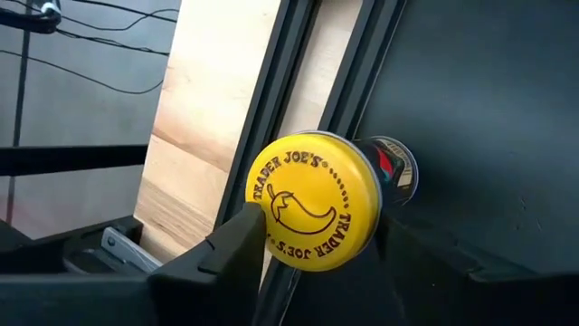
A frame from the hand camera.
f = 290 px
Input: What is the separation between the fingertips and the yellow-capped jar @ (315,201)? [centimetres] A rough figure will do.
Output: around 2 centimetres
